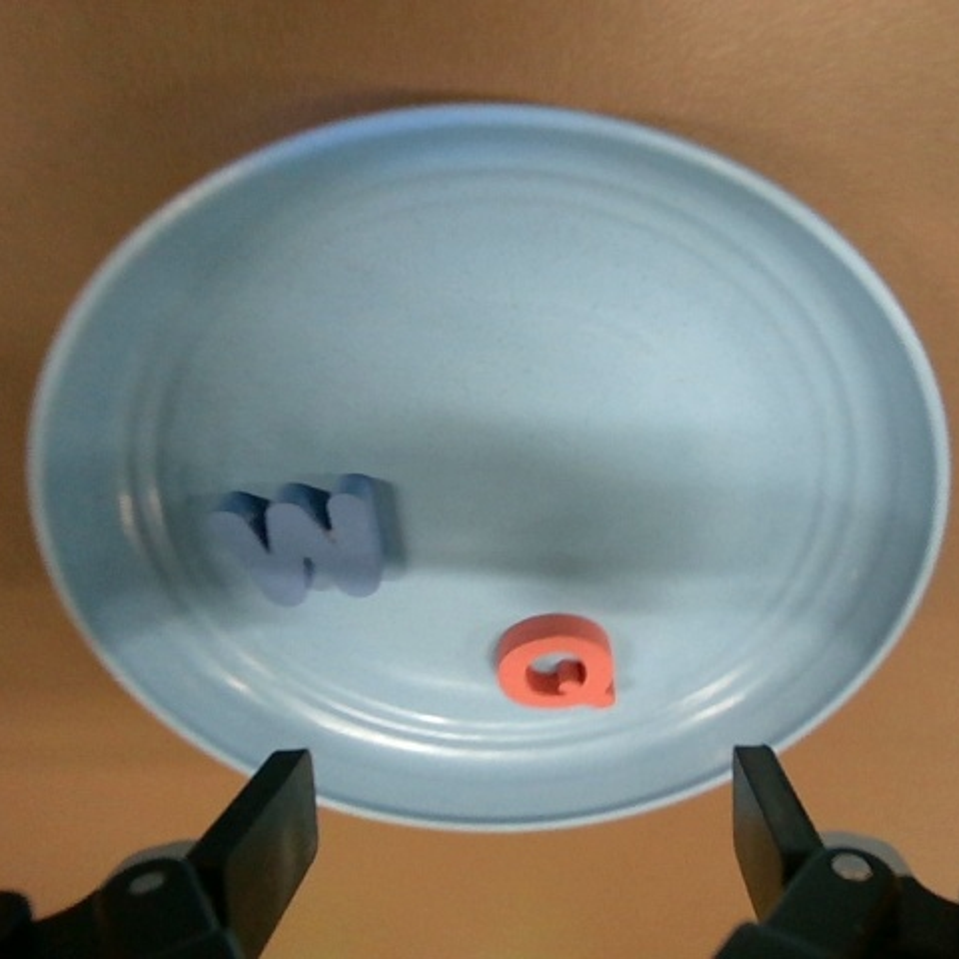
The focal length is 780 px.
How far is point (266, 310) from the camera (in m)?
0.16
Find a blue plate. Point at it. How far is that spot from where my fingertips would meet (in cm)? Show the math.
Where the fingertips would meet: at (524, 764), depth ≈ 16.4 cm
Blue plate: at (636, 400), depth ≈ 17.5 cm
Forward = object depth − fingertip depth = 17.5 − 16.4 = 1.1 cm
Right of the fingertips ≈ 2.4 cm
Down from the fingertips ≈ -7.8 cm
Total distance = √(forward² + right² + down²) = √(1.1² + 2.4² + (-7.8)²) = 8.2 cm
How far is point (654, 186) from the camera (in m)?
0.14
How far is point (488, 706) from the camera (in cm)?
22.6
